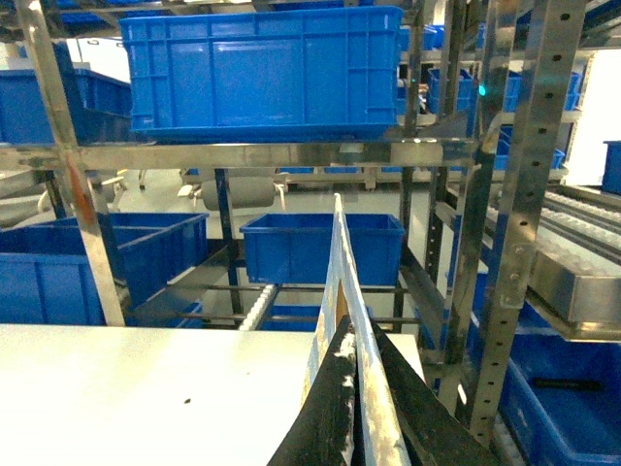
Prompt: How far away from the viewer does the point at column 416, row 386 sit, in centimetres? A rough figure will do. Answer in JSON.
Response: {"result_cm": 7}

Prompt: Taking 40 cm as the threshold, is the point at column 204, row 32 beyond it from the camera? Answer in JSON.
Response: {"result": true}

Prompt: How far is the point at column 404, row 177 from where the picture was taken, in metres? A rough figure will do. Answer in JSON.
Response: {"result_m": 1.30}

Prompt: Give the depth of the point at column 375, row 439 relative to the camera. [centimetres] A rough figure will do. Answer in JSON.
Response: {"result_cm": 7}

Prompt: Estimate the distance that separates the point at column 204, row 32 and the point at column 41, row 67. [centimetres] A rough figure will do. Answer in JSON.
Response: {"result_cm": 25}

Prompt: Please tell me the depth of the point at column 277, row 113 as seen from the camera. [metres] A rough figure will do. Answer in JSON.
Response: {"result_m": 0.57}

